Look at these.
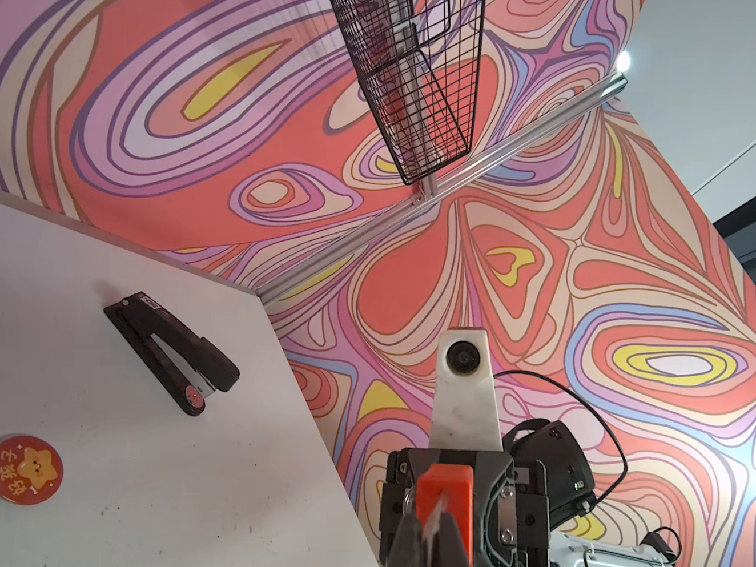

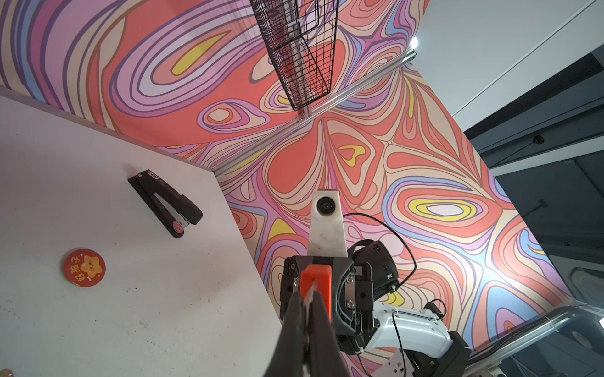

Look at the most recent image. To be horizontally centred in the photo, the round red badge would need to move right.
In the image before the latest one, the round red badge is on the left.
